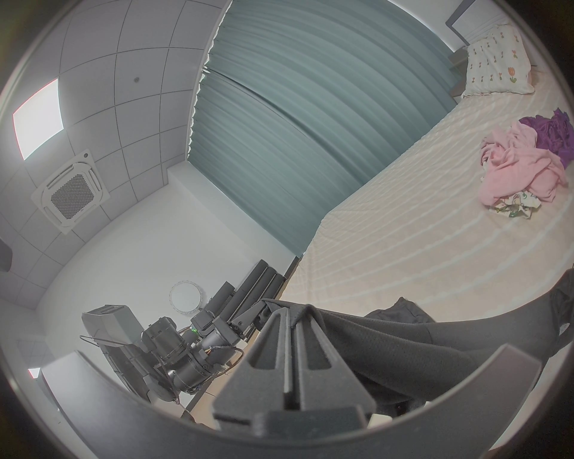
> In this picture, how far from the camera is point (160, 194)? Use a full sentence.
The photo places point (160, 194) at a depth of 2.38 m.
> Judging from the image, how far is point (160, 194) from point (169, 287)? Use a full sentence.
A string stretched from point (160, 194) to point (169, 287) would measure 1.71 m.
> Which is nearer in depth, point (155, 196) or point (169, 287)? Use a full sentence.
In the comparison between point (155, 196) and point (169, 287), the closer to the camera is point (169, 287).
